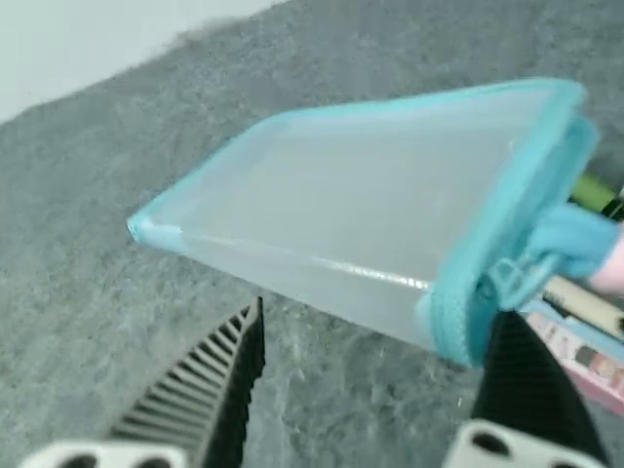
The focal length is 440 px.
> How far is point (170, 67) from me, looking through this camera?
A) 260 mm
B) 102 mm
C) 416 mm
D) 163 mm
C
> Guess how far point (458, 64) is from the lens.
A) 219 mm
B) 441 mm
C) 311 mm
C
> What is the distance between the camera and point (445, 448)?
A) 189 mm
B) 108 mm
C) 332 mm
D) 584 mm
A
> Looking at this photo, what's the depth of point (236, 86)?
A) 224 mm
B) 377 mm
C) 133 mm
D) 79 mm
B
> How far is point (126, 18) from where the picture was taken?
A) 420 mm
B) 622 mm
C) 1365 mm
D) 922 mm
A
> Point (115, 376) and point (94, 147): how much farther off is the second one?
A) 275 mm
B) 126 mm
B
